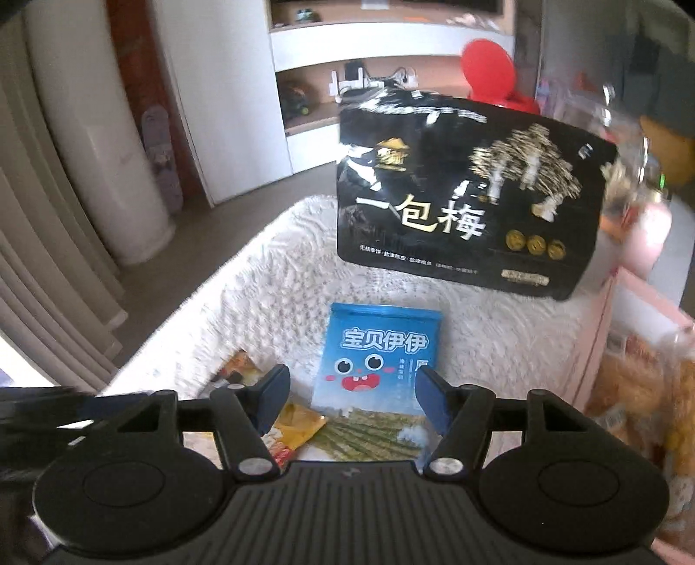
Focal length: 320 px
Question: At what distance from the camera does point <295, 317> appear?
[a] 690 mm
[b] 440 mm
[c] 280 mm
Answer: c

Question: Point <211, 182> from point <279, 49>, distance?
[a] 141 mm
[b] 416 mm
[c] 713 mm
[d] 242 mm
Answer: c

Question: Which of point <211, 182> and point <227, 345> is at the front, depth-wise?
[a] point <227, 345>
[b] point <211, 182>
Answer: a

Question: I'd like the distance from the camera to point <279, 49>.
[a] 1979 mm
[b] 1123 mm
Answer: b

Question: How far from point <283, 207> is point <295, 317>?
[a] 2392 mm
[b] 1223 mm
Answer: b

Question: point <283, 207> further from lens than point <303, 221>
[a] No
[b] Yes
Answer: b

Question: What's the distance to point <107, 404> from the camera position?
[a] 304 mm
[b] 163 mm
Answer: b

